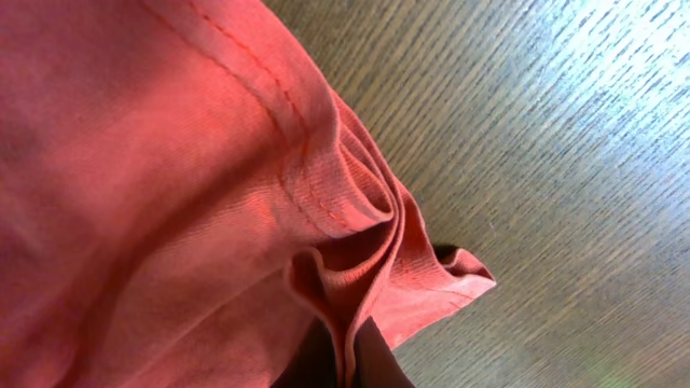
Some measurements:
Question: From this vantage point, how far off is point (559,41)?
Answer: 9.0 cm

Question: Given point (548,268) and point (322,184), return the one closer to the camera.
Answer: point (322,184)

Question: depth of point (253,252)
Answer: 10.8 cm

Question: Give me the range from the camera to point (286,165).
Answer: 9.6 cm

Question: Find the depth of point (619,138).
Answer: 10.1 cm

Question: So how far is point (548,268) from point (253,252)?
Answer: 10.0 cm

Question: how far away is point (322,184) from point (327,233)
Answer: 1.6 cm

